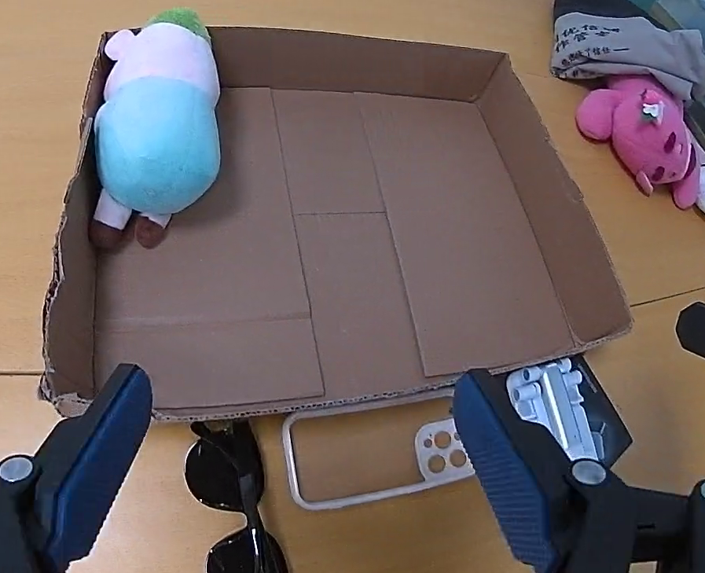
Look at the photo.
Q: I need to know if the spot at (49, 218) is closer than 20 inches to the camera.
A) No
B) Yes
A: B)
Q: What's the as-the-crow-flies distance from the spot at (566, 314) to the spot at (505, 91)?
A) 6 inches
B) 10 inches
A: B)
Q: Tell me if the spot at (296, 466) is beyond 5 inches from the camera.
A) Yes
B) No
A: A)
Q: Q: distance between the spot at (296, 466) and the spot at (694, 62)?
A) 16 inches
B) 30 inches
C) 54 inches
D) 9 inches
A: B)
